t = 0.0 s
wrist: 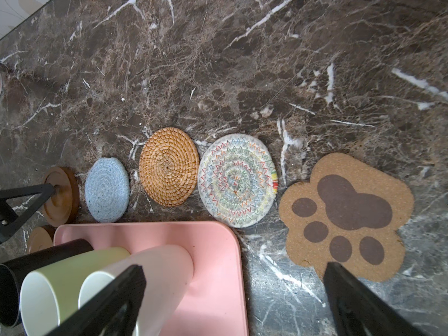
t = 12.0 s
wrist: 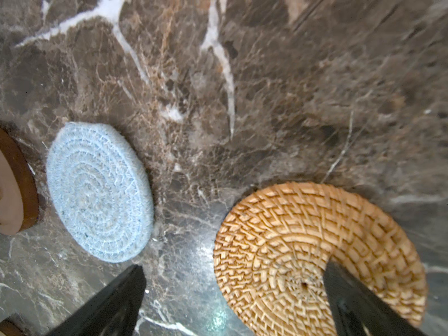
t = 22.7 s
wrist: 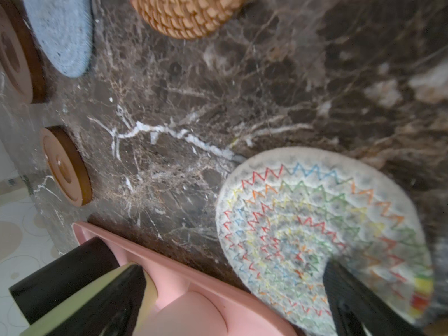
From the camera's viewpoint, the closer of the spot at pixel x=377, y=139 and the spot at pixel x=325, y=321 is the spot at pixel x=377, y=139.
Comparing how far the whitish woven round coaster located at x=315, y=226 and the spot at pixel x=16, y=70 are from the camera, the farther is the spot at pixel x=16, y=70.
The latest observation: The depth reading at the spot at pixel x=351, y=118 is 3 inches.
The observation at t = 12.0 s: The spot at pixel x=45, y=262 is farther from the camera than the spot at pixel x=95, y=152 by 3 inches.
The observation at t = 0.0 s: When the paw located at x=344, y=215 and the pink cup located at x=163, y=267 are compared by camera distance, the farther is the pink cup.
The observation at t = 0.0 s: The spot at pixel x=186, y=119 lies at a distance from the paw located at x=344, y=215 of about 9 inches.
